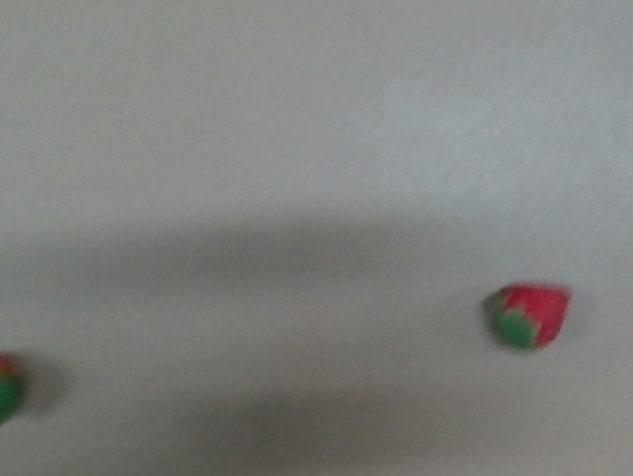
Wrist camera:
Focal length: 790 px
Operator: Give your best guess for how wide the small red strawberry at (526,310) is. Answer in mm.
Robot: 35 millimetres
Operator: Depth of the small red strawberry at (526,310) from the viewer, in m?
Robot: 0.352 metres
